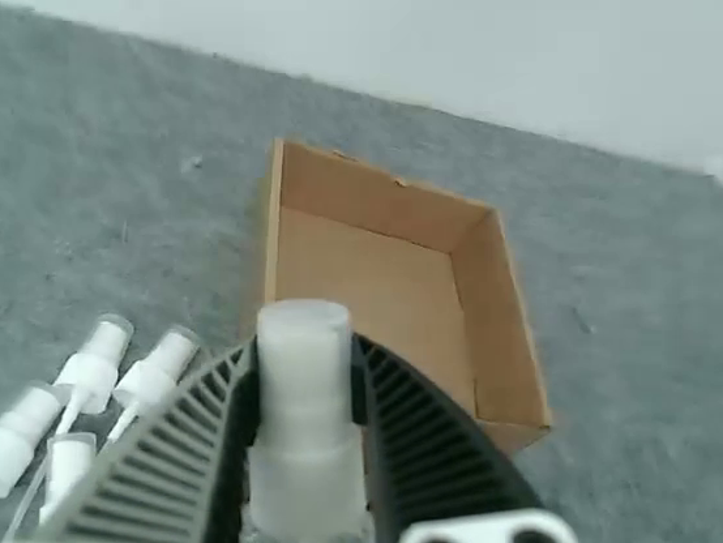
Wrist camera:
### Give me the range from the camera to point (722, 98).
Approx. 68.1 centimetres.

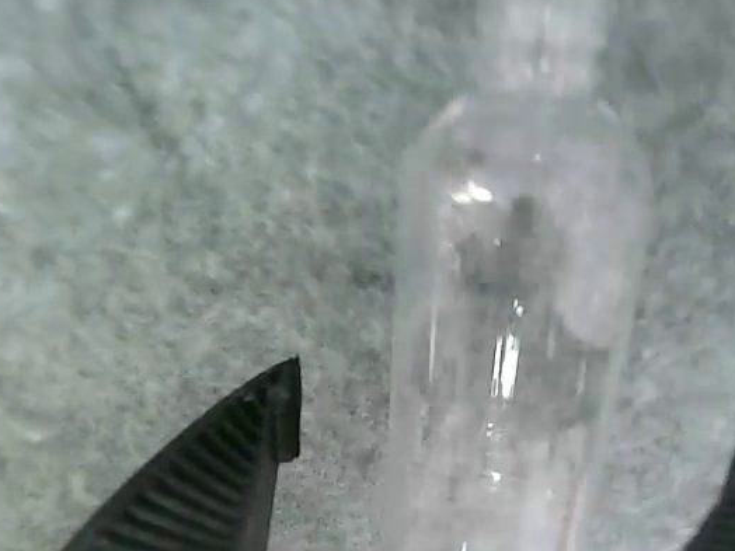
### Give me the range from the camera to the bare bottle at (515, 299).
Approx. 14.0 centimetres.

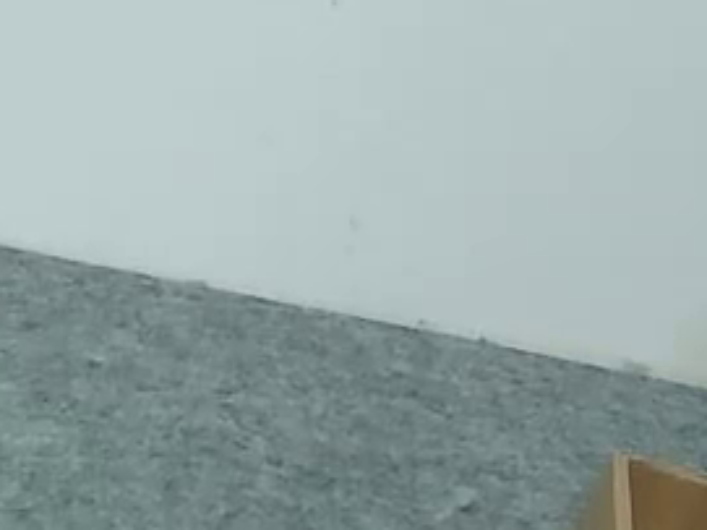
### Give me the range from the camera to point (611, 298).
Approx. 62.9 centimetres.

